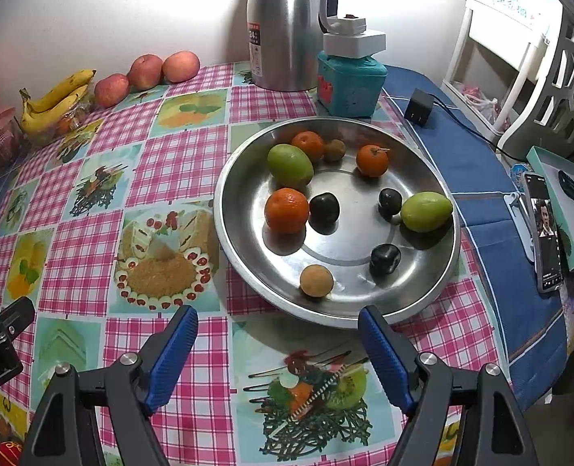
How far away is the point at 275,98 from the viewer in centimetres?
34.8

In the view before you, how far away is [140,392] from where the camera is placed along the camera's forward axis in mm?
54

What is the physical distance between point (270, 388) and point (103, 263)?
0.674 ft

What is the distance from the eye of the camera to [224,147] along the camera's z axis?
288 millimetres

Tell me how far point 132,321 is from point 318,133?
0.915ft

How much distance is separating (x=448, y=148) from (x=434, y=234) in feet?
0.631

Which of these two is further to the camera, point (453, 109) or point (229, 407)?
point (453, 109)

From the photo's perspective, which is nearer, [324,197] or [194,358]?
[194,358]

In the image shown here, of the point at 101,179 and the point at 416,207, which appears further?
the point at 101,179

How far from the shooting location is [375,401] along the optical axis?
146 mm

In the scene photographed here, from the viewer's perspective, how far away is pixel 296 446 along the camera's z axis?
0.127 meters

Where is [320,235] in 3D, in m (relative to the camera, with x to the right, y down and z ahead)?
(0.031, 0.002, 0.230)

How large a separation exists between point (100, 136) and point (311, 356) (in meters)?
0.448

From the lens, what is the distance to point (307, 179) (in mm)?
236

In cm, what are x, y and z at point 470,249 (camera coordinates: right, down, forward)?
(20.8, 1.5, 22.5)

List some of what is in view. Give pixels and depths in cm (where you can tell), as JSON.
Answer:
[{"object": "steel tray", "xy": [236, 243], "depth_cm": 19.6}, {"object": "small tan fruit", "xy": [316, 281], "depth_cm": 18.5}, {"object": "teal box", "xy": [350, 85], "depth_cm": 27.1}, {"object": "phone", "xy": [545, 228]}]

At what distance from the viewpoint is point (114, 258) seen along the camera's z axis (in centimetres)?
21.2

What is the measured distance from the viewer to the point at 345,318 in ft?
0.522
